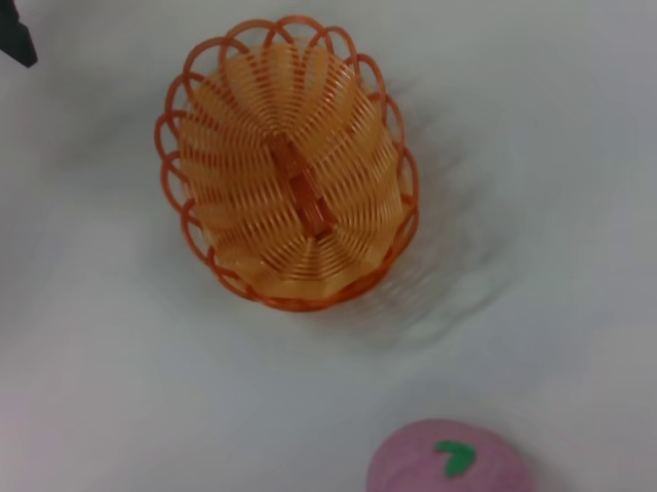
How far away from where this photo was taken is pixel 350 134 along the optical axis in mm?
342

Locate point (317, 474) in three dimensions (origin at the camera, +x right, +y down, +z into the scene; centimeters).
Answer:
(-0.8, 10.3, 28.5)

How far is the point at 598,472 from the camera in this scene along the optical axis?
0.856 ft

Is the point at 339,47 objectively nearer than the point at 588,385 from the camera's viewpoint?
No

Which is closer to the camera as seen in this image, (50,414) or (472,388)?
(472,388)

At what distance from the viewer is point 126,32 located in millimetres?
439

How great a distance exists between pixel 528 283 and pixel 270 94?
0.184 m

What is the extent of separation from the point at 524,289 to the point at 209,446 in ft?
0.554

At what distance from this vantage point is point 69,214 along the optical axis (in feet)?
1.248

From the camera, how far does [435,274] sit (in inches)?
12.32

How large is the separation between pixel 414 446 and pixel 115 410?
0.155 meters

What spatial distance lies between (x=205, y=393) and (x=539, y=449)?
0.159 meters

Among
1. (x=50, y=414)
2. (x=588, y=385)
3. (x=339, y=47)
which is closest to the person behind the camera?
(x=588, y=385)

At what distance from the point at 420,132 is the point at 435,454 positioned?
176 mm

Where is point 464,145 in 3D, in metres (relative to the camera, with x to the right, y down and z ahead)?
(0.071, -0.056, 0.340)

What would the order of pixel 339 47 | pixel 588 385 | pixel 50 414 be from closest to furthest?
pixel 588 385, pixel 50 414, pixel 339 47

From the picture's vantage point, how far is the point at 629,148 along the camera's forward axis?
319 millimetres

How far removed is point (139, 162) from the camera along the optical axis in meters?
0.386

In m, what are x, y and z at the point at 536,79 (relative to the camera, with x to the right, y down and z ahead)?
(0.112, -0.094, 0.348)

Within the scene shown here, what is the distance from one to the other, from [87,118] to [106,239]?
9.6 centimetres

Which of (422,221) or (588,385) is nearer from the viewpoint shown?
(588,385)

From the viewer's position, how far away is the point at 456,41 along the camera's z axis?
1.216 feet

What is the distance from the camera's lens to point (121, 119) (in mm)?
405
